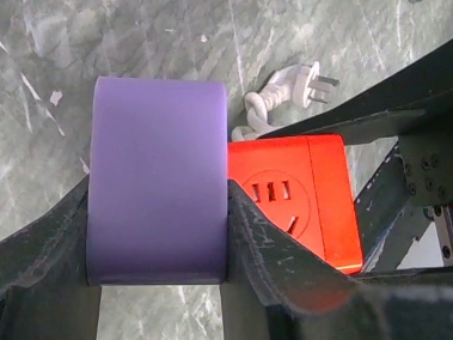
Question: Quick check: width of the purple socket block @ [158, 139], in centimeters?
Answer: 3.2 centimeters

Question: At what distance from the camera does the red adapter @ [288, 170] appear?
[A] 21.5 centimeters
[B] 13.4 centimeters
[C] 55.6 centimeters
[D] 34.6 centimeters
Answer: A

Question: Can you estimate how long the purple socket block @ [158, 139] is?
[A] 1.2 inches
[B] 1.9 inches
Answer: B

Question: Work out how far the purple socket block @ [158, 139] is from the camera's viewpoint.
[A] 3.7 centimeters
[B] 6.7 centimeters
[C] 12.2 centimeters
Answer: C

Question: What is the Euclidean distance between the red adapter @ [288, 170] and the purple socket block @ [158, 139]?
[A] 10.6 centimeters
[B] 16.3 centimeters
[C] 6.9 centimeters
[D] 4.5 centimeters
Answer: A

